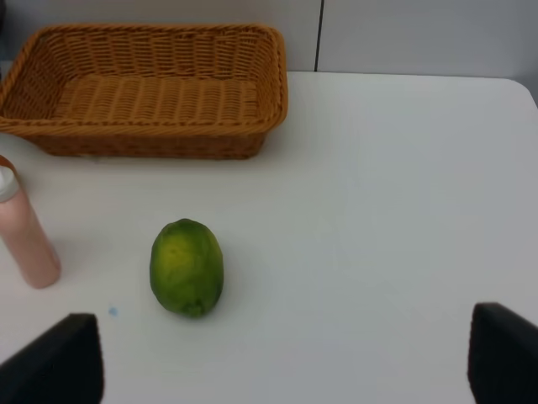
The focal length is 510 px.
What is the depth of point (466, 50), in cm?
63.7
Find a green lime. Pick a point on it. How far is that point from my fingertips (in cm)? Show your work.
Where the fingertips would meet: at (281, 331), depth ~ 12.0 cm
Green lime: at (187, 267), depth ~ 38.4 cm
Ahead = object depth - fingertip depth = 38.4 - 12.0 = 26.4 cm
Right of the fingertips ~ -6.6 cm
Down from the fingertips ~ 1.8 cm
Straight-line distance = sqrt(ahead**2 + right**2 + down**2) = sqrt(26.4**2 + (-6.6)**2 + 1.8**2) = 27.3 cm
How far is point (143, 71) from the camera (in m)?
0.647
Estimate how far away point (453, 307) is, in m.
0.433
